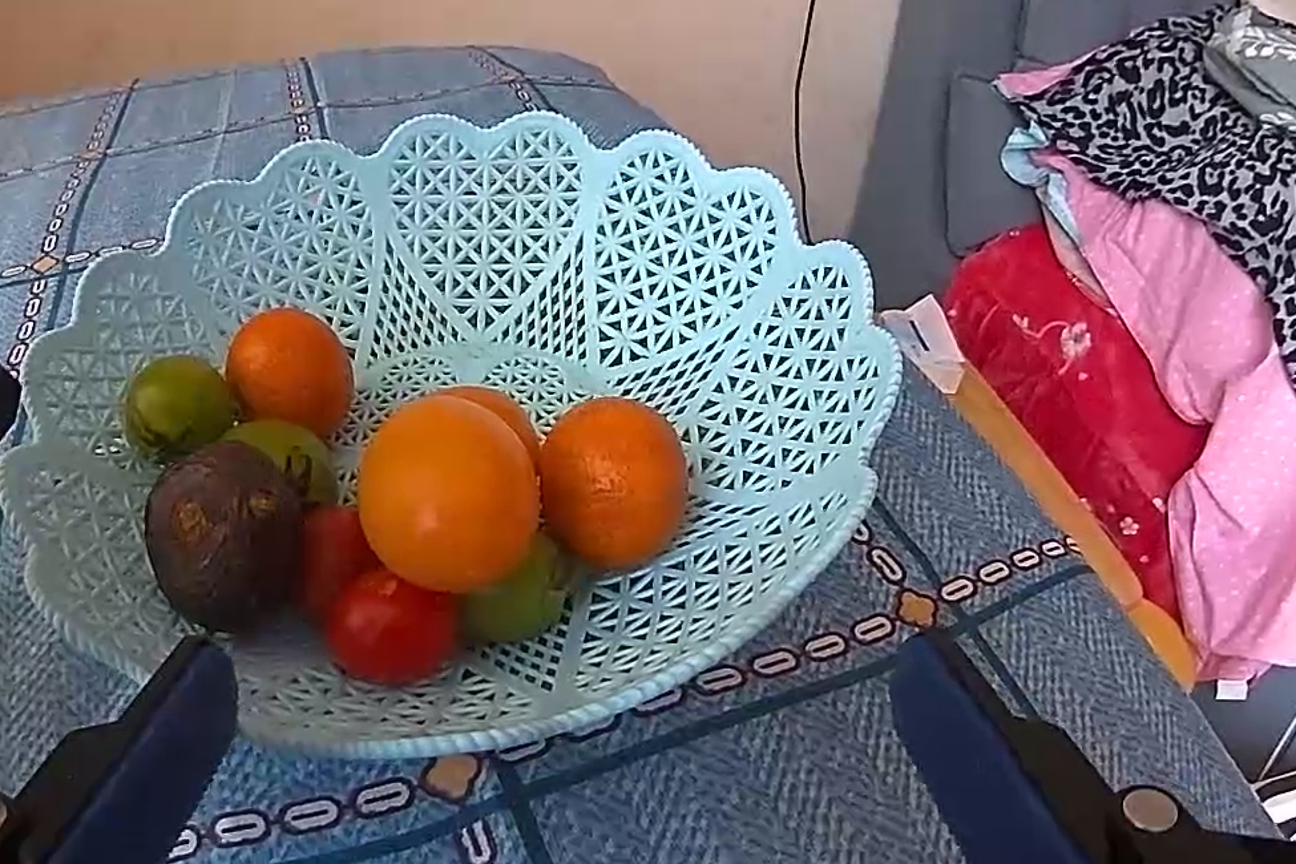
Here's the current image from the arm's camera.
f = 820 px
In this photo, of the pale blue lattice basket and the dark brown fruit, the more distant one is the pale blue lattice basket.
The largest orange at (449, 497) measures 3.4 cm across.
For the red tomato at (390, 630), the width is 2.6 cm.
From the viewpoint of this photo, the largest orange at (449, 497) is 14.6 cm away.
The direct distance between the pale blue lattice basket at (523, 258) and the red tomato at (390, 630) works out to 15.1 cm.
